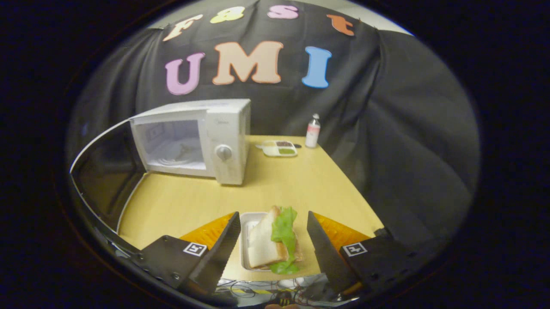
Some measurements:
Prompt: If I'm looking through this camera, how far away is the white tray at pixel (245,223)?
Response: Estimated at 30.3 centimeters.

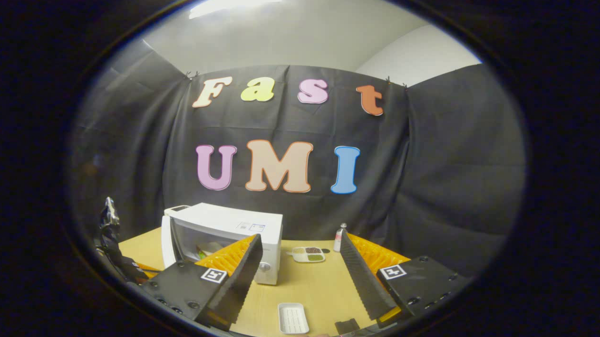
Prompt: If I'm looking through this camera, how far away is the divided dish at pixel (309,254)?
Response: Estimated at 68.8 centimeters.

